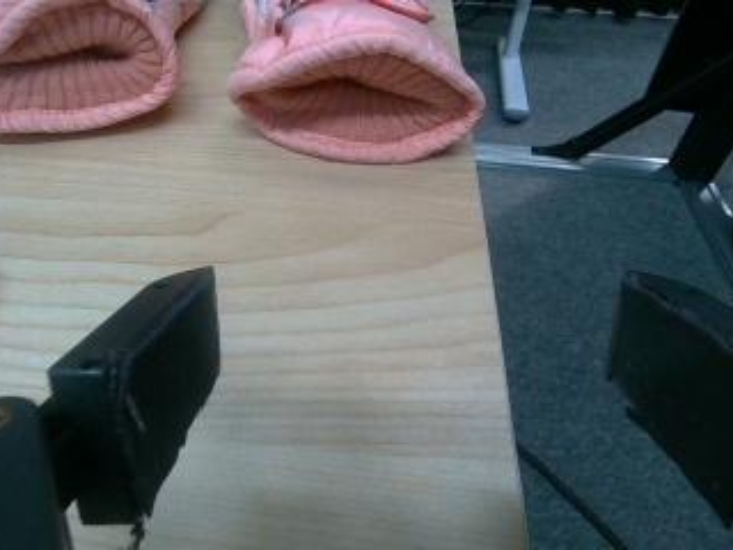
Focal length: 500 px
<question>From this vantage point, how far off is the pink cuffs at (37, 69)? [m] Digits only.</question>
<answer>0.196</answer>
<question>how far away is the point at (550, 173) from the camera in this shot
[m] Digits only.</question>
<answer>1.246</answer>
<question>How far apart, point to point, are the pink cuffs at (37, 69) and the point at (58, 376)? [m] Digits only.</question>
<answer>0.189</answer>
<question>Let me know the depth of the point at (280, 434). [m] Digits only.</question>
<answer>0.125</answer>
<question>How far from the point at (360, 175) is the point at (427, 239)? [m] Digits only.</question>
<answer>0.043</answer>
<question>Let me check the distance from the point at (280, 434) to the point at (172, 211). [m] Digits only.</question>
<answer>0.098</answer>
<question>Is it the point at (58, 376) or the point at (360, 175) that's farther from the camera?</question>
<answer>point at (360, 175)</answer>
